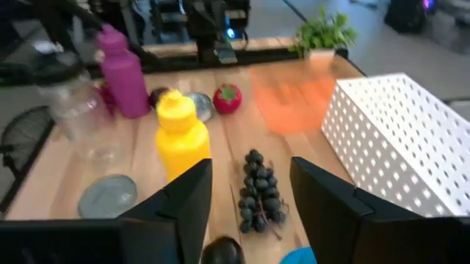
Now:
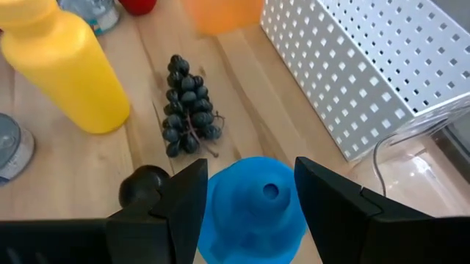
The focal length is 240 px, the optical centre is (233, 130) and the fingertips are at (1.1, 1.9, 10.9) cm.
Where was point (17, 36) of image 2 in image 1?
[168, 132]
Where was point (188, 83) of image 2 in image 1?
[262, 173]
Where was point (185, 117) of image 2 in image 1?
[257, 200]
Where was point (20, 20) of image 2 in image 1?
[177, 126]
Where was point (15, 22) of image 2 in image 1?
[175, 128]
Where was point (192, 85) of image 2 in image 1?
[266, 175]
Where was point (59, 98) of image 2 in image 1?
[174, 173]
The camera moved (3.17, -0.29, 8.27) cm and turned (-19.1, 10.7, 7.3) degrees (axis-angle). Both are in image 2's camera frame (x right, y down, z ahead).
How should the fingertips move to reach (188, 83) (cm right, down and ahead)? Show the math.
In image 1: (262, 173)
Lens distortion: small
Without the rotation = (262, 173) rotated by (19.1, -10.7, -7.3) degrees = (217, 91)
Shift in x = 217 − 188 = 29 px
Pixels from centre = 217 − 233 = -16 px
Depth = (focal length × move right − pixels from centre × move ahead) / shift = (240 × 3.17 − (-16) × 8.27) / 29 = (760.8 − (-132.32)) / 29 = 893.12 / 29 = 30.8 cm
Right of the camera = (x − centre x) × depth / focal length = (188 − 233) × 30.8 / 240 = -5.8 cm
Down from the camera = (y − centre y) × depth / focal length = (83 − 130) × 30.8 / 240 = -6.0 cm
Offset = (right, down, depth) − fingertips = (-5.8, -6.0, 30.8) − (1.1, 1.9, 10.9) = (-6.9, -7.9, 19.9) cm
Between the fingers? no
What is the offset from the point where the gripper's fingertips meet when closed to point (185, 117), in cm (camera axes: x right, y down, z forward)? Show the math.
In image 1: (257, 200)
Lens distortion: small
Without the rotation = (257, 200) rotated by (19.1, -10.7, -7.3) degrees = (215, 117)
Shift in x = 215 − 185 = 30 px
Pixels from centre = 215 − 233 = -18 px
Depth = (focal length × move right − pixels from centre × move ahead) / shift = (240 × 3.17 − (-18) × 8.27) / 30 = (760.8 − (-148.86)) / 30 = 909.66 / 30 = 30.3 cm
Right of the camera = (x − centre x) × depth / focal length = (185 − 233) × 30.3 / 240 = -6.1 cm
Down from the camera = (y − centre y) × depth / focal length = (117 − 130) × 30.3 / 240 = -1.6 cm
Offset = (right, down, depth) − fingertips = (-6.1, -1.6, 30.3) − (1.1, 1.9, 10.9) = (-7.2, -3.5, 19.4) cm
Between the fingers? no
